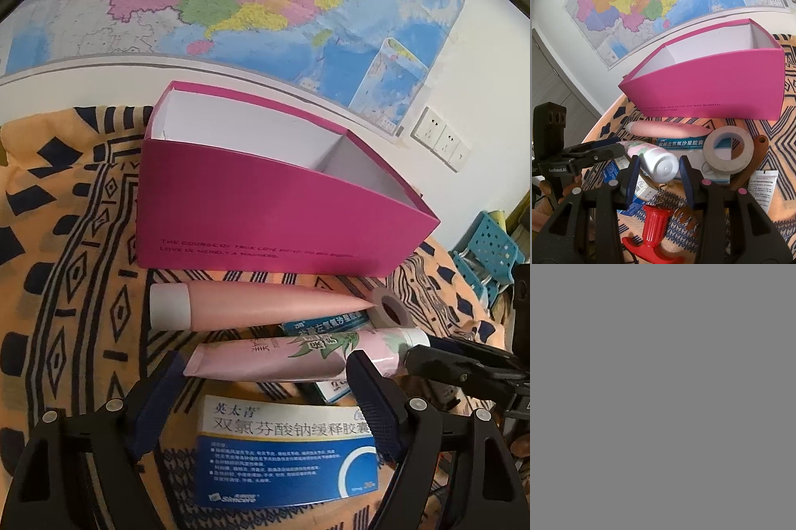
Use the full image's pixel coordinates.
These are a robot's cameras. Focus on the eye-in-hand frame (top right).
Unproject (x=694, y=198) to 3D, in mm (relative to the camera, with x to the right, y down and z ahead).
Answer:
(20, 42, 70)

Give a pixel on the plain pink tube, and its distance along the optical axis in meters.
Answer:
(668, 130), 0.181 meters

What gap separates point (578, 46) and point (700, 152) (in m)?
1.00

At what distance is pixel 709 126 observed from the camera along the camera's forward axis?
19.1 centimetres

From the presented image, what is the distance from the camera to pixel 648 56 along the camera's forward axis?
0.30 m

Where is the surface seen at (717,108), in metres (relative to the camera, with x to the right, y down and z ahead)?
(0.079, -0.034, 0.173)

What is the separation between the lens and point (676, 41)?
12.26 inches

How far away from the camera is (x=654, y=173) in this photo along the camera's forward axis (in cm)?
10.8

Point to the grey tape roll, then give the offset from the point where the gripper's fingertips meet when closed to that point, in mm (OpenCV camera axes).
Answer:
[729,152], offset (78, -9, -3)

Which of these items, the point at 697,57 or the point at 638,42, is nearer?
the point at 697,57

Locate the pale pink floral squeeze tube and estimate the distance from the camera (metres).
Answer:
(652, 158), 0.111 metres

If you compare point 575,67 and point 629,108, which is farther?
point 575,67

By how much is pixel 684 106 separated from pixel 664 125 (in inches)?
1.93

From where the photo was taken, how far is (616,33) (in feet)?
1.34

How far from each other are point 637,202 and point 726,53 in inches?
7.98

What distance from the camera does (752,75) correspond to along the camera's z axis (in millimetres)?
100

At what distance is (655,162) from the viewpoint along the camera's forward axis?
107 mm

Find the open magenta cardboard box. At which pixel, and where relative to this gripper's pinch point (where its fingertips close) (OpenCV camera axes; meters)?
[715,87], offset (0.069, -0.088, 0.012)

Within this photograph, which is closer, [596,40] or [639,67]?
[639,67]

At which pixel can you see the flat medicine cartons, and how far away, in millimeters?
[680, 143], 174 millimeters

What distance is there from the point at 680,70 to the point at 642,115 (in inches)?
7.70

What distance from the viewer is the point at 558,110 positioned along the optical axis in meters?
0.15
